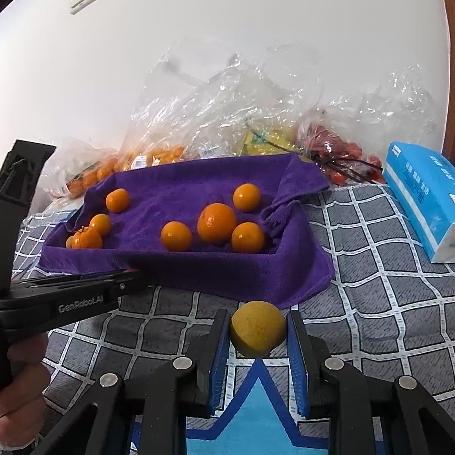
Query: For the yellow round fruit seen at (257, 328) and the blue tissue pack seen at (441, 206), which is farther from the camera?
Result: The blue tissue pack is farther.
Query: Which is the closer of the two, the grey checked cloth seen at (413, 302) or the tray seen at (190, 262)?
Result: The nearer one is the grey checked cloth.
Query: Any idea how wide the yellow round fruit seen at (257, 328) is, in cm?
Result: roughly 2.7 centimeters
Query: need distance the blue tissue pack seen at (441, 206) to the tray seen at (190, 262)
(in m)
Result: They're about 0.230 meters apart.
